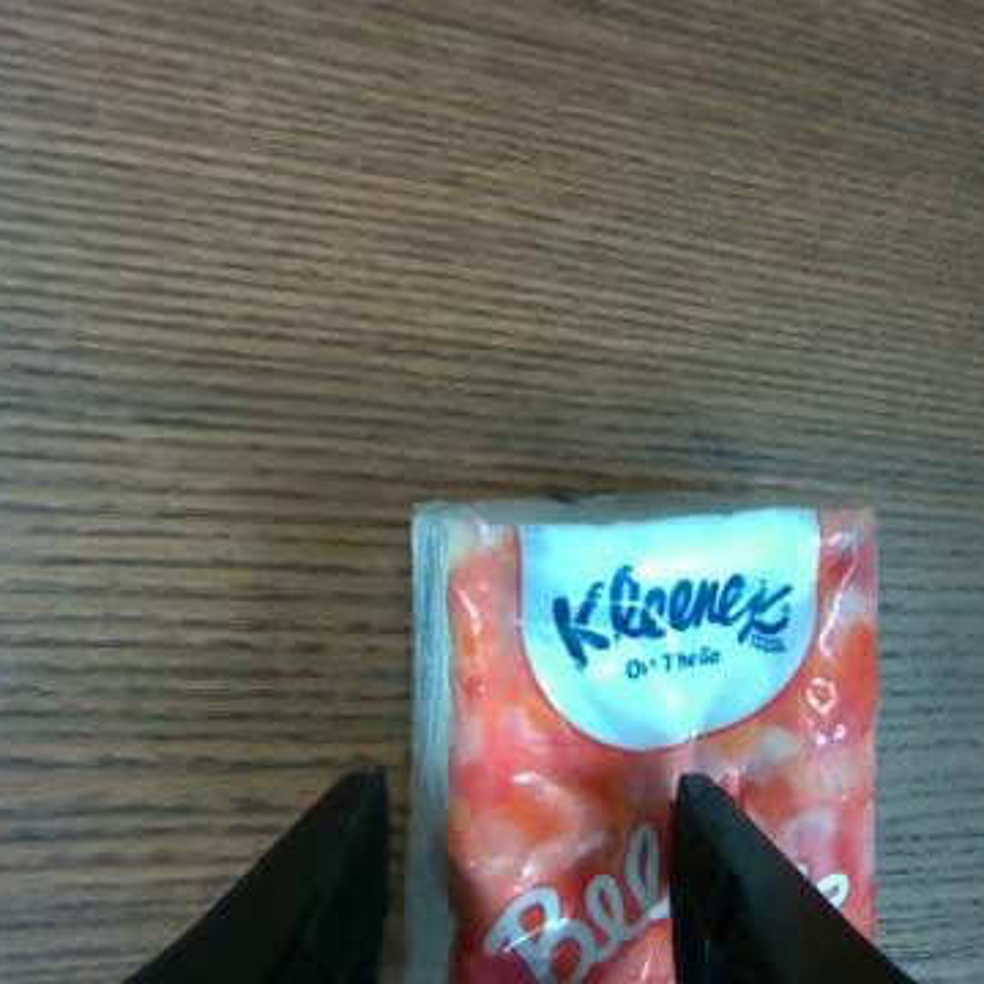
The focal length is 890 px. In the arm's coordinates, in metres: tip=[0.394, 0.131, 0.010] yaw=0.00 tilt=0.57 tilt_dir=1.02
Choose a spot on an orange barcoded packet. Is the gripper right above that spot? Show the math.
Orange barcoded packet: pixel (649, 627)
Going straight down, the gripper lands at: (525, 814)
Gap right in the picture ~ 0.009 m
Gap up in the picture ~ 0.021 m
Picture right, in the arm's axes = (cos(yaw), sin(yaw)) = (cos(0.00), sin(0.00)) = (1.000, 0.000)
Picture up, in the arm's axes = (-sin(yaw), cos(yaw)) = (0.000, 1.000)
Move = gap right * picture right + gap up * picture up = 0.009 * (1.000, 0.000) + 0.021 * (0.000, 1.000) = (0.009, 0.021) m
Target = tip + move = (0.394, 0.131) + (0.009, 0.021) = (0.403, 0.152) m
Distance to move = sqrt(0.009**2 + 0.021**2) = 0.023 m
Lined up (within 0.02 m)? 0.023 >= 0.02, so no
